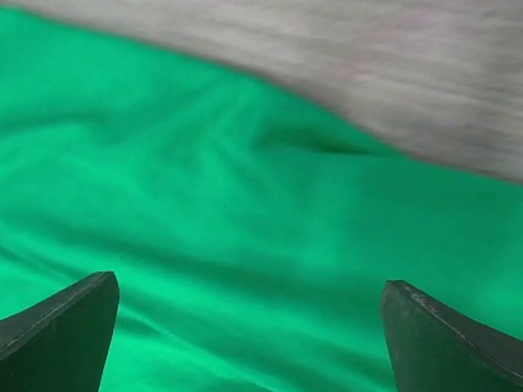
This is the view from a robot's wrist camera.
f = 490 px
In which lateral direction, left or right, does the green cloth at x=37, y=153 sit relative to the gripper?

left

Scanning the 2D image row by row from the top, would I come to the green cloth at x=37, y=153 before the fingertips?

yes

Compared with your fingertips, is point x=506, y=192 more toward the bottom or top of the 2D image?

top

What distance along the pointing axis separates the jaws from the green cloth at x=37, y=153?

about 12 cm

